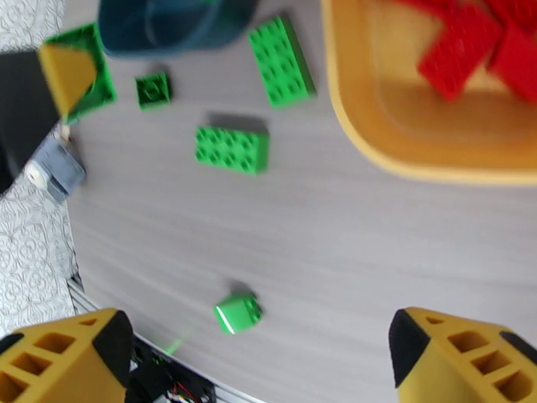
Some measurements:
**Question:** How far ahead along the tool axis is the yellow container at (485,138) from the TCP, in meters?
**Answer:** 0.111

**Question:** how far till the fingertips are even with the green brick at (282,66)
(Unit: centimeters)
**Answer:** 18.1

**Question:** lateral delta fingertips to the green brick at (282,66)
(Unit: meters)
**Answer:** right: 0.010

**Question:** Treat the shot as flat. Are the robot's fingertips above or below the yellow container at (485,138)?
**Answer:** below

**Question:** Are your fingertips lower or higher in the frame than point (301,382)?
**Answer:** higher

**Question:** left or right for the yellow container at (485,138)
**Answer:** right

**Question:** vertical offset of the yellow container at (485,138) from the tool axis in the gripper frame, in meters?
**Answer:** up: 0.021

